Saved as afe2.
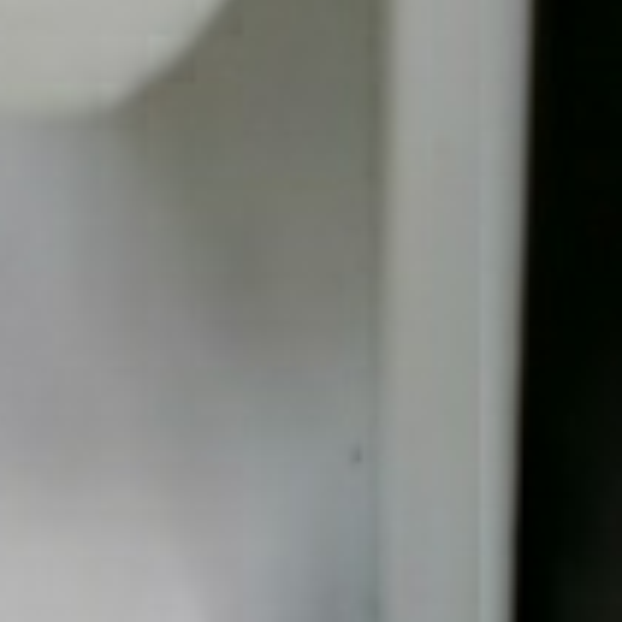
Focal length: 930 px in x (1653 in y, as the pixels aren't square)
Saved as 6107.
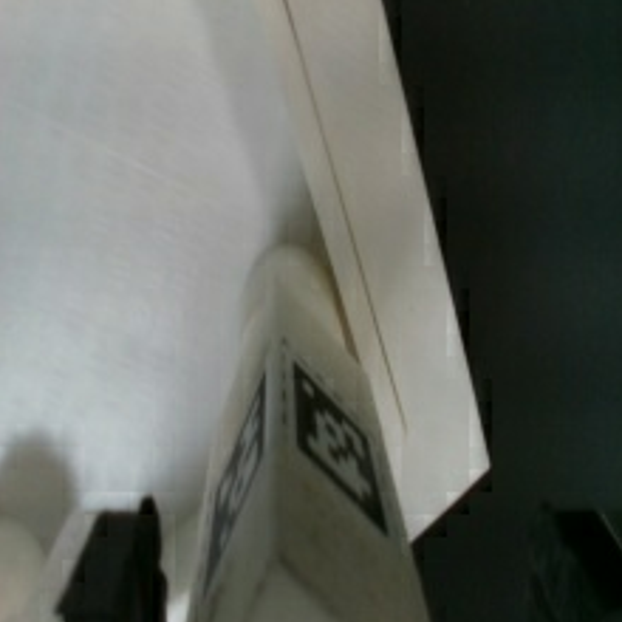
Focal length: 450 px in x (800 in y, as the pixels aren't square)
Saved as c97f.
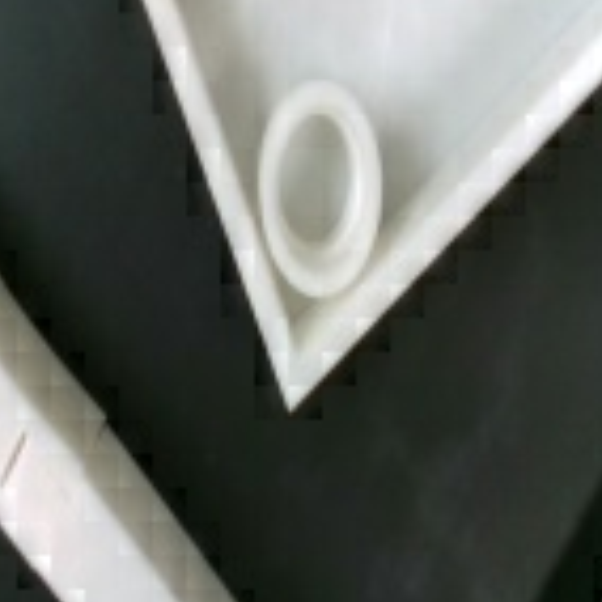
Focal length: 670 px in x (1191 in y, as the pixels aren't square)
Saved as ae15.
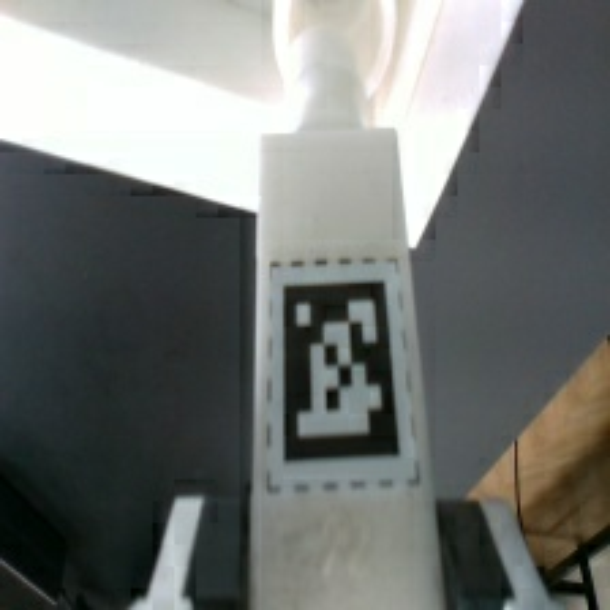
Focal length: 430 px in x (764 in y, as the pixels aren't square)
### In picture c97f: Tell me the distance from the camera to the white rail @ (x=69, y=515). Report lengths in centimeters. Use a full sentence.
The white rail @ (x=69, y=515) is at a depth of 18.3 cm.

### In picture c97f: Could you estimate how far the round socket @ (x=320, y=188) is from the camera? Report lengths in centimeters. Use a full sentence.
The round socket @ (x=320, y=188) is at a depth of 20.3 cm.

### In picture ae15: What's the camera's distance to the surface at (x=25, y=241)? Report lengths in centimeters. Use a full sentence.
The camera is separated from the surface at (x=25, y=241) by 20.1 cm.

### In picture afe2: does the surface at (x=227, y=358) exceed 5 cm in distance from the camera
Yes

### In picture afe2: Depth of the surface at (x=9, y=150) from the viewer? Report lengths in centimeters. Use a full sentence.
The z-distance from the camera to the surface at (x=9, y=150) is 10.0 cm.

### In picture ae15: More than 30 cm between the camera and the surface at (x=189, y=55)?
No

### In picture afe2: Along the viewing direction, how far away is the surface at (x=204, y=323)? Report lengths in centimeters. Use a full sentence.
The distance from the camera to the surface at (x=204, y=323) is 10.3 cm.

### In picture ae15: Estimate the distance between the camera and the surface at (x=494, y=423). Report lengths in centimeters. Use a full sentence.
The range from the camera to the surface at (x=494, y=423) is 29.4 cm.

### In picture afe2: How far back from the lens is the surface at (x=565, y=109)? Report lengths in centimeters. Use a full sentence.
The z-distance from the camera to the surface at (x=565, y=109) is 8.0 cm.

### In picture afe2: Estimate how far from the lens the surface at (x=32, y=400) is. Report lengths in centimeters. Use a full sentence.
The surface at (x=32, y=400) lies at roughly 10.5 cm from the camera.

